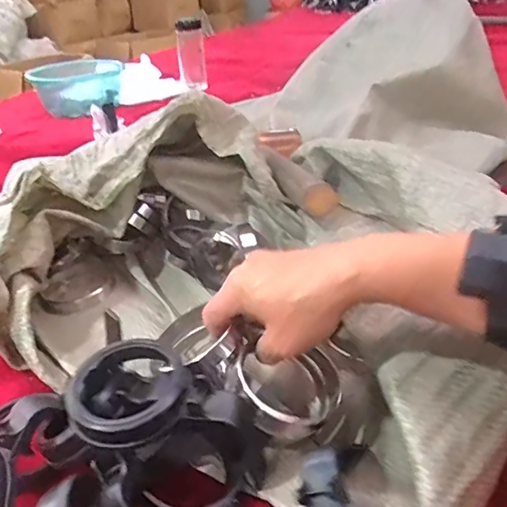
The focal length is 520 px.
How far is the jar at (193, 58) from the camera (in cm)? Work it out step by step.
Endpoints: (188, 17), (194, 88)
True size ~ 19.5 cm
Size in pixels = sqrt((194 - 188)**2 + (88 - 17)**2) = 71 px
Depth = focal length * true size / size in pixels = 520 * 19.5 / 71 = 142.8 cm
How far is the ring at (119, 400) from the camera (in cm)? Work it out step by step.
Endpoints: (63, 394), (187, 394)
True size ~ 7.5 cm
Size in pixels = 187 - 63 = 124 px
Depth = focal length * true size / size in pixels = 520 * 7.5 / 124 = 31.5 cm
